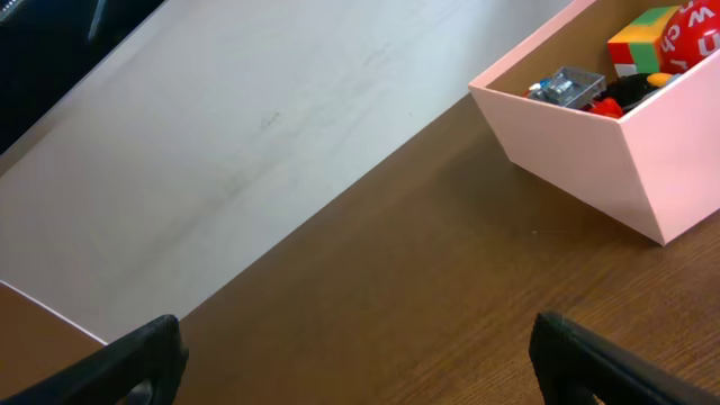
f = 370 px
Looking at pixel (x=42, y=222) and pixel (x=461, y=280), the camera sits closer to pixel (x=461, y=280).
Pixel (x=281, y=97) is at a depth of 58 centimeters.
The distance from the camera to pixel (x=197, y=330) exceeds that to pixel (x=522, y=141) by 29 centimeters.
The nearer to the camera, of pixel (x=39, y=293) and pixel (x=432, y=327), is pixel (x=432, y=327).
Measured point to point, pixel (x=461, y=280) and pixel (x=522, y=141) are 14 centimeters apart.
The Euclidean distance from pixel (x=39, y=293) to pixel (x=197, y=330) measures 29 centimeters.
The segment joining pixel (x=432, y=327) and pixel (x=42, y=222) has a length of 65 centimeters.
